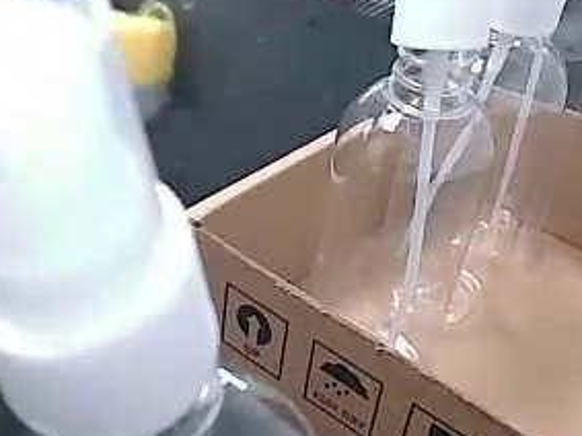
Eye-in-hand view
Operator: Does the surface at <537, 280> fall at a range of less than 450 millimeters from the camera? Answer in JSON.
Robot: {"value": true}
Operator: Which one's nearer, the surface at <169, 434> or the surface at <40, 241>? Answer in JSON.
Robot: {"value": "surface at <40, 241>"}
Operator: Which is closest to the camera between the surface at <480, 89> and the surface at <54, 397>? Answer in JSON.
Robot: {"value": "surface at <54, 397>"}
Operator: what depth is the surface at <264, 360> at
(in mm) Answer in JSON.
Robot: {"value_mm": 265}
